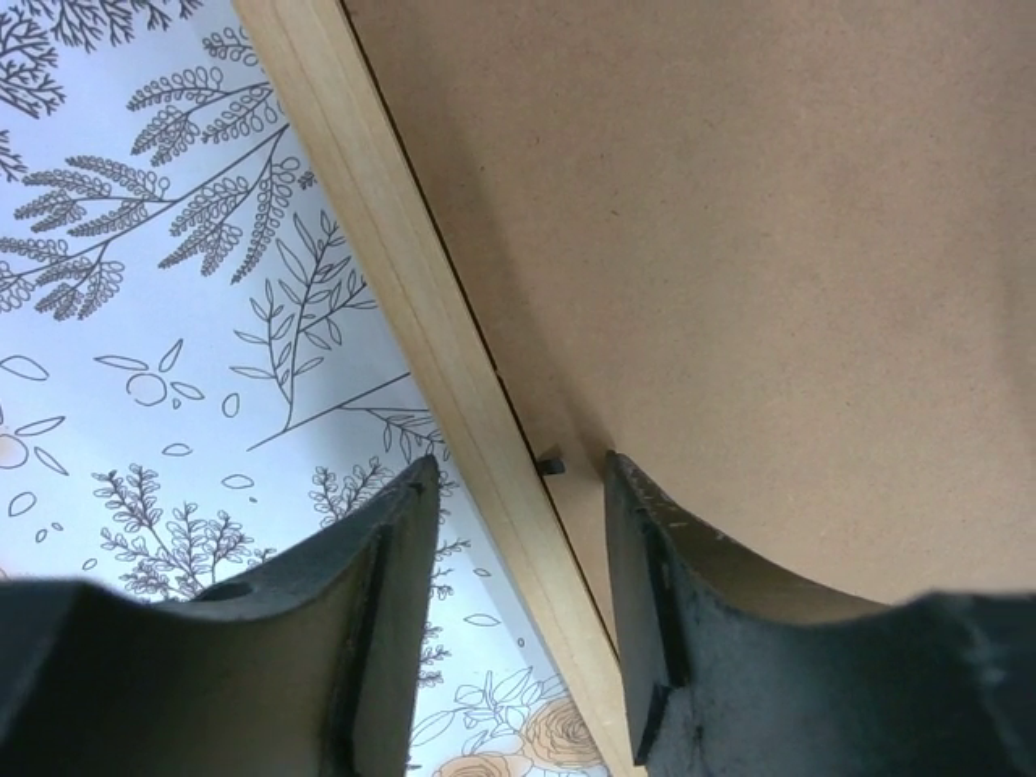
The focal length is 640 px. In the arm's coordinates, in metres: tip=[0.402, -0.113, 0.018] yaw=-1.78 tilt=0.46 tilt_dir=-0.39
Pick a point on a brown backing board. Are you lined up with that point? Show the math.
Brown backing board: pixel (735, 225)
Where the gripper would land: (519, 474)
Offset right in the image ≈ 0.044 m
Offset up in the image ≈ 0.056 m
Image right, in the arm's axes = (cos(yaw), sin(yaw)) = (cos(-1.78), sin(-1.78)) = (-0.208, -0.978)
Image up, in the arm's axes = (-sin(yaw), cos(yaw)) = (0.978, -0.208)
Move = offset right * image right + offset up * image up = 0.044 * (-0.208, -0.978) + 0.056 * (0.978, -0.208) = (0.046, -0.055) m
New position = tip + move = (0.402, -0.113) + (0.046, -0.055) = (0.448, -0.168) m
Distance to move = sqrt(0.046^2 + (-0.055)^2) = 0.072 m
Lined up (within 0.02 m)? 0.072 >= 0.02, so no
